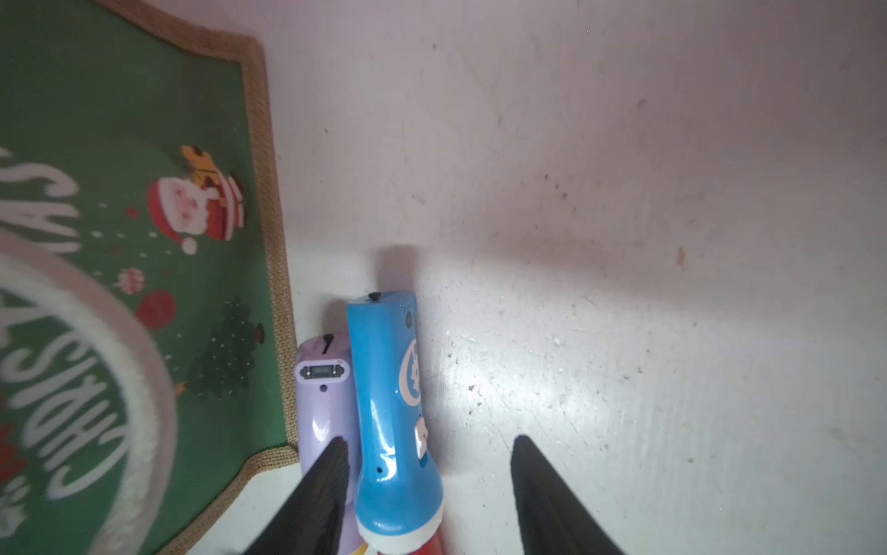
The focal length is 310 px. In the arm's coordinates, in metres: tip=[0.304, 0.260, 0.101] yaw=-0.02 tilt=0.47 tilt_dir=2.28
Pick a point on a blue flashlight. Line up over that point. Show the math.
Blue flashlight: at (390, 422)
Going straight down, the gripper lands at: (479, 359)
Gap right in the image ~ -0.038 m
Gap up in the image ~ -0.023 m
Image right, in the arm's axes = (cos(yaw), sin(yaw)) = (cos(-0.02), sin(-0.02)) = (1.000, -0.020)
Image up, in the arm's axes = (-sin(yaw), cos(yaw)) = (0.020, 1.000)
Move = gap right * image right + gap up * image up = -0.038 * (1.000, -0.020) + (-0.023) * (0.020, 1.000) = (-0.038, -0.022) m
Target = tip + move = (0.304, 0.260) + (-0.038, -0.022) = (0.266, 0.238) m
Length of the move = sqrt((-0.038)**2 + (-0.022)**2) = 0.044 m
Lined up before the move (within 0.02 m)? 0.044 >= 0.02, so no
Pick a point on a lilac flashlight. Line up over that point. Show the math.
Lilac flashlight: at (322, 409)
Going straight down, the gripper lands at: (479, 359)
Gap right in the image ~ -0.079 m
Gap up in the image ~ -0.025 m
Image right, in the arm's axes = (cos(yaw), sin(yaw)) = (cos(-0.02), sin(-0.02)) = (1.000, -0.020)
Image up, in the arm's axes = (-sin(yaw), cos(yaw)) = (0.020, 1.000)
Move = gap right * image right + gap up * image up = -0.079 * (1.000, -0.020) + (-0.025) * (0.020, 1.000) = (-0.080, -0.023) m
Target = tip + move = (0.304, 0.260) + (-0.080, -0.023) = (0.224, 0.237) m
Length of the move = sqrt((-0.080)**2 + (-0.023)**2) = 0.083 m
Lined up before the move (within 0.02 m)? 0.083 >= 0.02, so no
